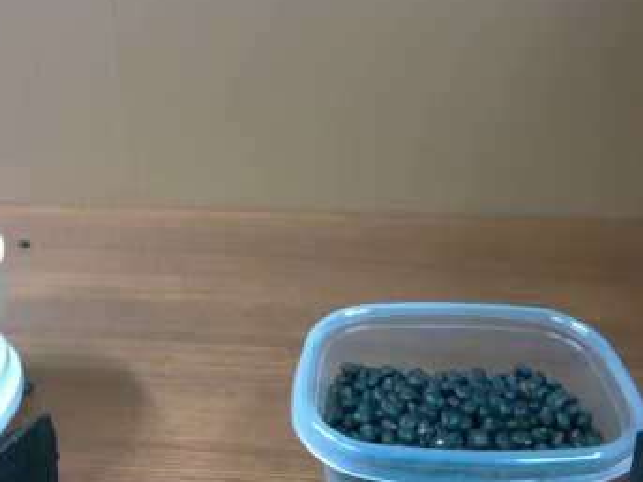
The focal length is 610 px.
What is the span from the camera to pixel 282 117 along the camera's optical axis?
0.604 m

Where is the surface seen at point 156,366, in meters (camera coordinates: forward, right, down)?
(0.417, -0.110, 0.085)

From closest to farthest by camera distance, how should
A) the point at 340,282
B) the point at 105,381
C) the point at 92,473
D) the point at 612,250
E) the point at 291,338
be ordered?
the point at 92,473
the point at 105,381
the point at 291,338
the point at 340,282
the point at 612,250

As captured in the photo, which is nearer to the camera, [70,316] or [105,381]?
[105,381]

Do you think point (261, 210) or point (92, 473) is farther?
point (261, 210)

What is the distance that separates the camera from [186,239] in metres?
0.588

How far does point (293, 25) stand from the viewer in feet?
1.853

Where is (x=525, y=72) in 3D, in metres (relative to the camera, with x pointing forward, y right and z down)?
(0.567, 0.195, -0.161)

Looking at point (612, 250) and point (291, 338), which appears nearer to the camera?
point (291, 338)

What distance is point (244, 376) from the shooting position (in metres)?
0.407

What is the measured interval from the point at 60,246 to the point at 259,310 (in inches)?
8.74

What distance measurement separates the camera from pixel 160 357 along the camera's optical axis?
1.395 feet

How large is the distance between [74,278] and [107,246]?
2.24 inches

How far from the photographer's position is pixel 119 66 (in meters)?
0.594

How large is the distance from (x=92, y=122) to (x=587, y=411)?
526mm

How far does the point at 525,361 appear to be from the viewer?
1.114 feet

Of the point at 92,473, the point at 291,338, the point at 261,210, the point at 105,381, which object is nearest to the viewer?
the point at 92,473

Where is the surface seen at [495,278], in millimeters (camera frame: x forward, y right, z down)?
(516, 150, 32)

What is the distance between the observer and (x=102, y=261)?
54.8cm

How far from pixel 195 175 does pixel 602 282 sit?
16.00 inches

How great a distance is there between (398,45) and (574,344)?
0.347 metres

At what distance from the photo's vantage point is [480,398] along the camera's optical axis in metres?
0.298
